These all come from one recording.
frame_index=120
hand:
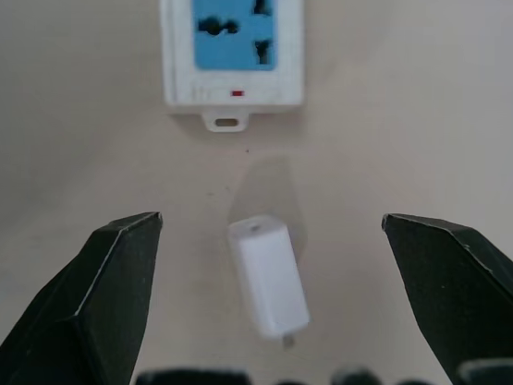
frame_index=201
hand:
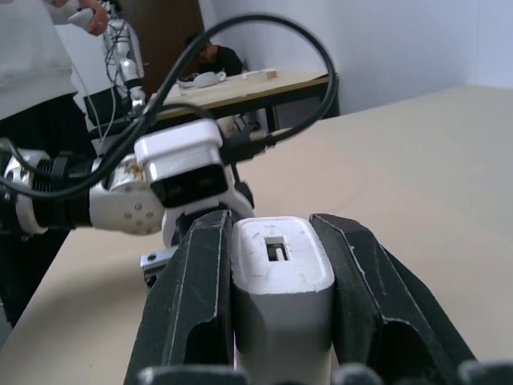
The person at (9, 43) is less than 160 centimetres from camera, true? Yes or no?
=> yes
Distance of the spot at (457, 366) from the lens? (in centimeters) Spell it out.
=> six centimetres
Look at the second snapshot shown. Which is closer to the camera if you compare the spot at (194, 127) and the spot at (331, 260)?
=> the spot at (331, 260)
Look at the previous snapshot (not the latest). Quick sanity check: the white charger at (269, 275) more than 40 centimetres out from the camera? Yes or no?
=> no
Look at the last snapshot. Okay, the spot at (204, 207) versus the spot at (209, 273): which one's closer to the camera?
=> the spot at (209, 273)
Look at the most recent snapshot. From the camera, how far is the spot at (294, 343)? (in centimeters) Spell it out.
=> seven centimetres
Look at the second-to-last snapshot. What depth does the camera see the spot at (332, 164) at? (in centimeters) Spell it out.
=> twenty-one centimetres
